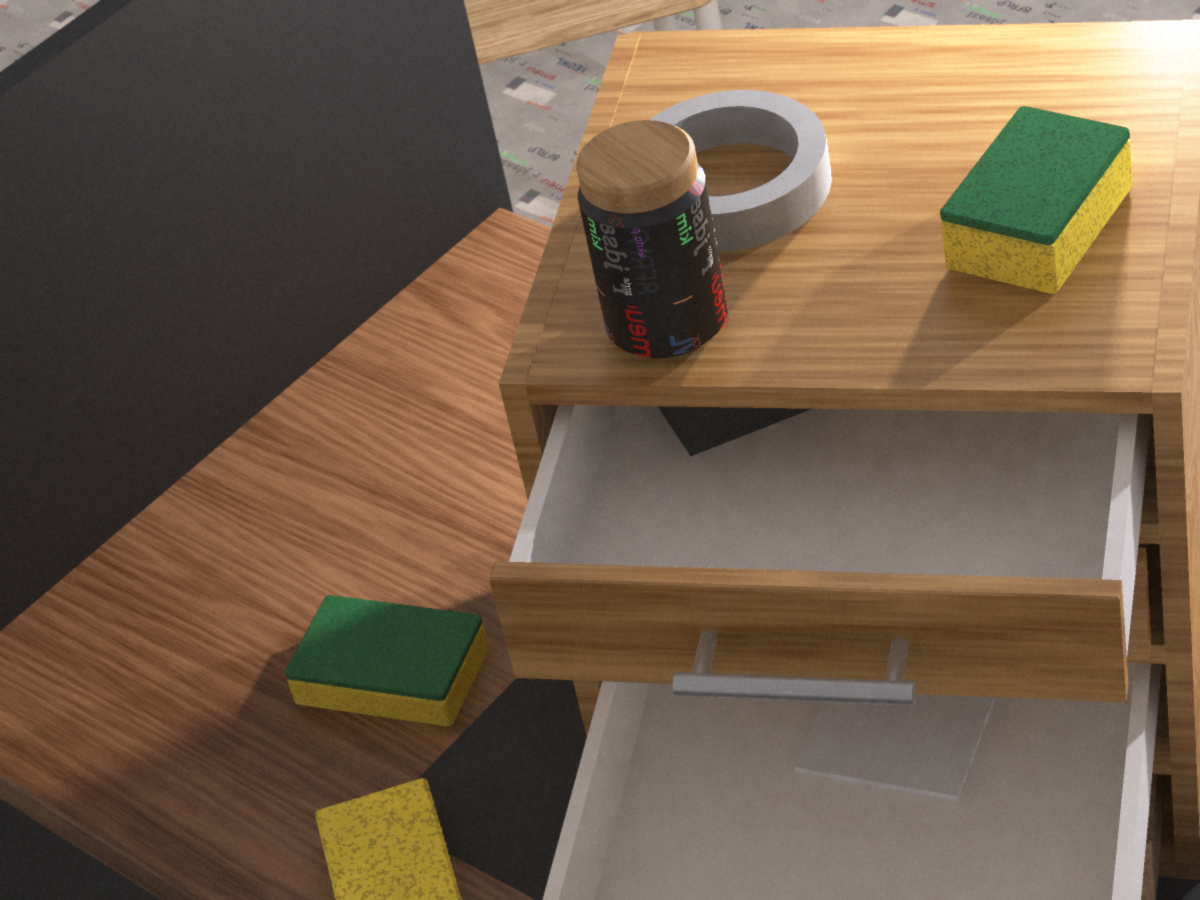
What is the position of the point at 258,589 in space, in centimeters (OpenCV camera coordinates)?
(-21.8, 8.9, 183.9)

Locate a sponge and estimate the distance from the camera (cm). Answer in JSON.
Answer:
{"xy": [388, 660], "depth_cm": 173.1}

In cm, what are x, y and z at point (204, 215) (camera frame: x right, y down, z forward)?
(-25.5, -15.1, 186.4)

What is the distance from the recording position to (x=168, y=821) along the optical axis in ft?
5.591

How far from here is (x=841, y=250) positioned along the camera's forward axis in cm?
143.3

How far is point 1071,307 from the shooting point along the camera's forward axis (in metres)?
1.373

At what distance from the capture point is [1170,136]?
145.7 centimetres

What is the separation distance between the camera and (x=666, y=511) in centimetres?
143.4

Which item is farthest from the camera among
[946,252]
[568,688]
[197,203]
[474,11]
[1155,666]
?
[474,11]

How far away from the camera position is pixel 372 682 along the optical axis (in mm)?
1720

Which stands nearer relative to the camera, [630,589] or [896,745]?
[630,589]

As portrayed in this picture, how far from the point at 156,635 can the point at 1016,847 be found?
2.027 feet

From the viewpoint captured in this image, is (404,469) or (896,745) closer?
(896,745)

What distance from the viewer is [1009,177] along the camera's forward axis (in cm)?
139.4

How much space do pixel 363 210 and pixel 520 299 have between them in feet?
0.415

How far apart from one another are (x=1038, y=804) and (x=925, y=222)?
0.303 m

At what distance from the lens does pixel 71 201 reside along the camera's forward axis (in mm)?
1770

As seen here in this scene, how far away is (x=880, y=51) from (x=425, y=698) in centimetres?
46.9
